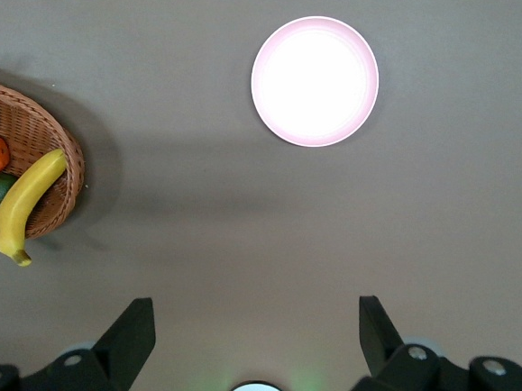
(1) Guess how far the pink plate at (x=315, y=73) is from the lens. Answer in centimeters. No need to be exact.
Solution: Roughly 55cm from the viewpoint.
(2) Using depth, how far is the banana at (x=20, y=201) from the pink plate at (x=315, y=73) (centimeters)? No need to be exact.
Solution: I get 51cm.
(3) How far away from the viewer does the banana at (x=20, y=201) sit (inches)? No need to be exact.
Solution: Close to 22in.
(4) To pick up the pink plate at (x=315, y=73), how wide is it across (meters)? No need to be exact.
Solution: I'd say 0.19m.
